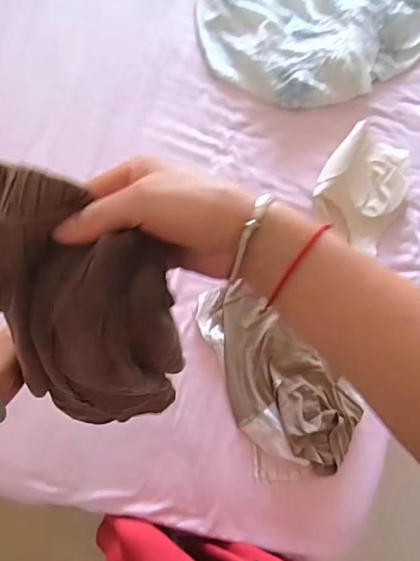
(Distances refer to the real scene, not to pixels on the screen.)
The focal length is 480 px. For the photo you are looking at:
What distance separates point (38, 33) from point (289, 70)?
490 mm

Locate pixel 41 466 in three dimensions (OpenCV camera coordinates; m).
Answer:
(-0.293, 0.324, 0.782)

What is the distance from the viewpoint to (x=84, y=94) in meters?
0.968

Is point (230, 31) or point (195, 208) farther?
point (230, 31)

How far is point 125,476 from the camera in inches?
31.44

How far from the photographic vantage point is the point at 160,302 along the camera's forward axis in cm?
28.8

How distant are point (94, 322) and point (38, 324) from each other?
58mm

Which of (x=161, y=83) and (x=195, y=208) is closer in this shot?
(x=195, y=208)

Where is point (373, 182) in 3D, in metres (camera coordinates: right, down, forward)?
(0.297, -0.172, 0.966)

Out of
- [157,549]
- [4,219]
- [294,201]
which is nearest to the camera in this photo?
[4,219]

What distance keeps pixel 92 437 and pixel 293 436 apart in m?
0.346

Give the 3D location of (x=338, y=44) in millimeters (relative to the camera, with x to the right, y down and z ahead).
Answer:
(232, -428, 1002)

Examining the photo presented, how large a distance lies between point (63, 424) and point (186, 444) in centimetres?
21.9

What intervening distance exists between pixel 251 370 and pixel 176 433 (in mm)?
173

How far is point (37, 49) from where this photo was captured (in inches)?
38.71

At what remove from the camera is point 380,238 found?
95.4cm

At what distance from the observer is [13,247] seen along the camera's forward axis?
0.899 feet

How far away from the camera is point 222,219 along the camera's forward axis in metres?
0.272

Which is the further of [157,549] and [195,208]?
[157,549]

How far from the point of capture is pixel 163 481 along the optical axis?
0.802m

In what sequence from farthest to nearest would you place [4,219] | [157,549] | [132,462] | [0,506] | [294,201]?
1. [0,506]
2. [294,201]
3. [132,462]
4. [157,549]
5. [4,219]

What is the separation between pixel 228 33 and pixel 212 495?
86.5 cm

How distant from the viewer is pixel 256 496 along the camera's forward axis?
81.7 cm
